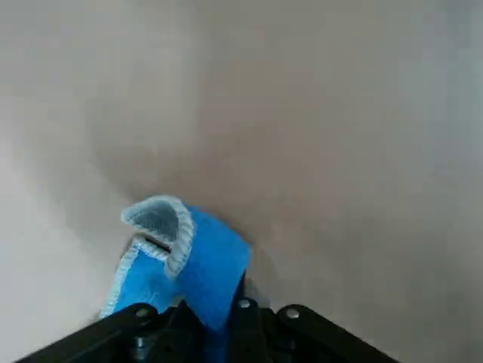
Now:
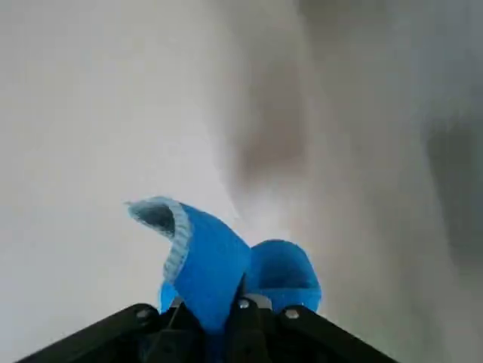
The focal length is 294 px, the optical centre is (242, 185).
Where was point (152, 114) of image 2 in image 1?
[16, 190]
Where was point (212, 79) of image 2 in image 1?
[181, 123]
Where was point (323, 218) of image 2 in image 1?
out of view
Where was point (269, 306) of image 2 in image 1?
on the gripper
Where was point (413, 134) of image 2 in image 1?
out of view
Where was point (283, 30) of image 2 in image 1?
[378, 27]
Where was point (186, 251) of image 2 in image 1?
moved
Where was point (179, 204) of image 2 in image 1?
moved
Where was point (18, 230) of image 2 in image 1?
out of view
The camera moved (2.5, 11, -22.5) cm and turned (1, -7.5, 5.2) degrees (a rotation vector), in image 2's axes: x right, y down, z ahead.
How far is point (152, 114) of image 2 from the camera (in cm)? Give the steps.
In image 1: (16, 190)
Lens distortion: small
Without the rotation = (16, 190) rotated by (-1, 7.5, -5.2) degrees = (73, 212)
Shift in y = 212 - 114 = 98 px
Pixels from centre = 212 - 185 = 27 px
Depth = (focal length * move down - pixels from centre * move ahead) / shift = (294 * 11 - 27 * (-22.5)) / 98 = (3234 - (-607.5)) / 98 = 3841.5 / 98 = 39.2 cm
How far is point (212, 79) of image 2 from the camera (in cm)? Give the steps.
In image 1: (181, 123)
Lens distortion: small
Without the rotation = (181, 123) rotated by (-1, 7.5, -5.2) degrees = (215, 133)
Shift in y = 133 - 79 = 54 px
Pixels from centre = 133 - 185 = -52 px
Depth = (focal length * move down - pixels from centre * move ahead) / shift = (294 * 11 - (-52) * (-22.5)) / 54 = (3234 - 1170) / 54 = 2064 / 54 = 38.2 cm
